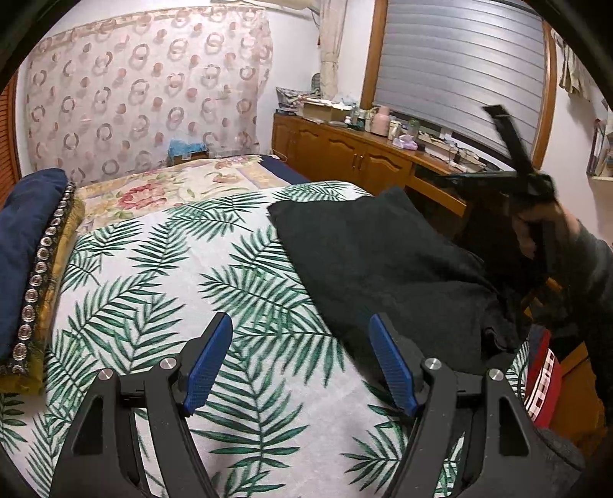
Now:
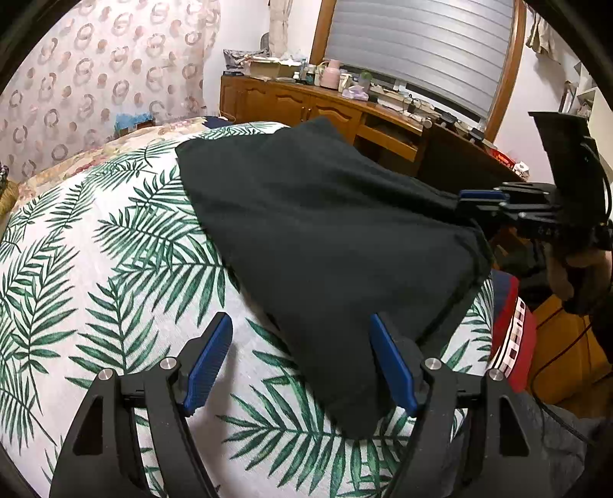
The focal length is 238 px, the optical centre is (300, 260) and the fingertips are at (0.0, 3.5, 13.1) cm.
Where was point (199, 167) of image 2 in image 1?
[297, 233]
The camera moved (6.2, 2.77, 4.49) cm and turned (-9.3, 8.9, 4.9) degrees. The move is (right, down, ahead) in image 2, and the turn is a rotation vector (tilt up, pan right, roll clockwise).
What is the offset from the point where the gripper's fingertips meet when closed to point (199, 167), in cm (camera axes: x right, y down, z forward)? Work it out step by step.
Same point in image 1: (297, 233)
Lens distortion: too large to triangulate
Estimated depth: about 24.2 cm
Right of the camera: about -11.7 cm
Down from the camera: about -10.7 cm
From the fingertips = (right, down, depth) - fingertips = (-11.7, -10.7, 24.2) - (0.0, 3.5, 13.1) = (-11.7, -14.2, 11.1) cm
Between the fingers? no
